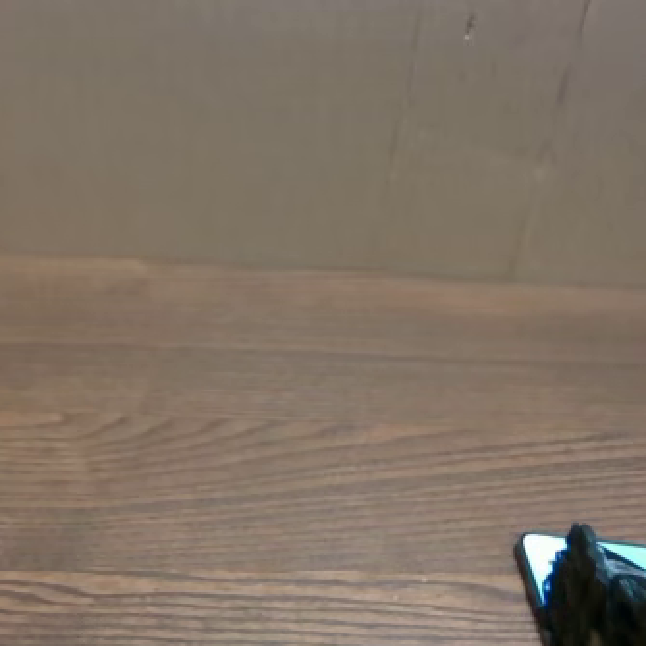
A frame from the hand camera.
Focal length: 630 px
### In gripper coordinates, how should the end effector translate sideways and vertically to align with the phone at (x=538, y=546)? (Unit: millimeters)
141 millimeters right, 158 millimeters down

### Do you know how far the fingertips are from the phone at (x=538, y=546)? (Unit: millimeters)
roughly 272 millimeters

